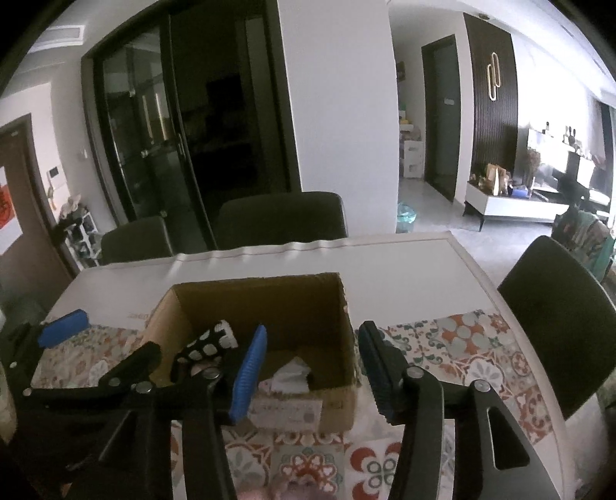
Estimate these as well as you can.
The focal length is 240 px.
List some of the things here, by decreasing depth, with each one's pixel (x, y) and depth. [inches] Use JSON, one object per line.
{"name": "white storage drawer", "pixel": [412, 157], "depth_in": 117.7}
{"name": "teal trash bag", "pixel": [406, 216], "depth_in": 67.1}
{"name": "dark chair", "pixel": [145, 238], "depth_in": 26.3}
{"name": "dark chair", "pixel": [278, 219], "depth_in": 25.0}
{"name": "brown cardboard box", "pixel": [306, 317], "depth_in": 12.2}
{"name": "white crumpled tissue", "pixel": [291, 378], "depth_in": 11.0}
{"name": "black polka dot cloth", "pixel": [210, 346], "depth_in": 10.5}

